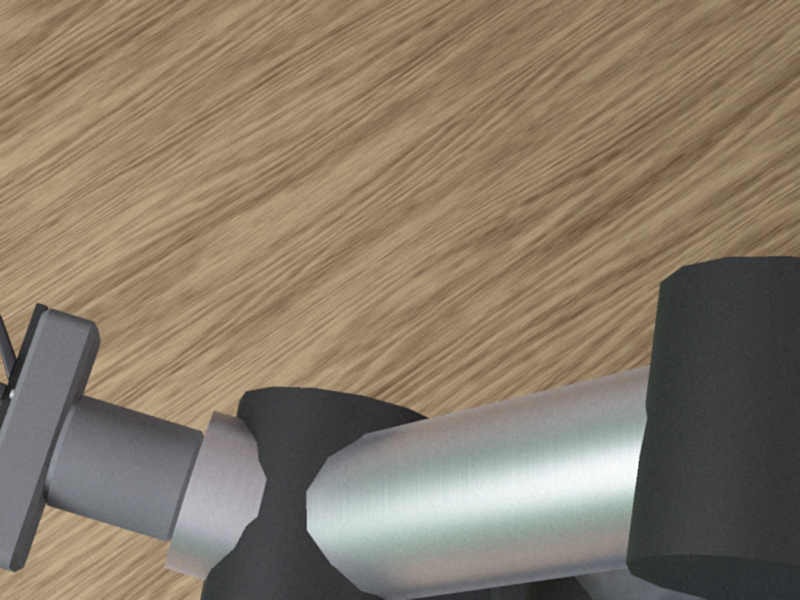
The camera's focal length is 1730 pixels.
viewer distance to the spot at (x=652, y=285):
208.8cm.
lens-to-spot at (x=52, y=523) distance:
200.2cm.
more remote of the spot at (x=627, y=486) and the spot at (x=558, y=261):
The spot at (x=558, y=261).
